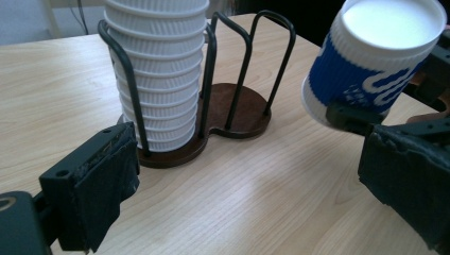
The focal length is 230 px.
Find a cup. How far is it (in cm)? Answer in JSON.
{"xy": [381, 38], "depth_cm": 14.2}
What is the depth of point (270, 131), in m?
0.312
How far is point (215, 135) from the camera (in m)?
0.291
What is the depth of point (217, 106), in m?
0.310
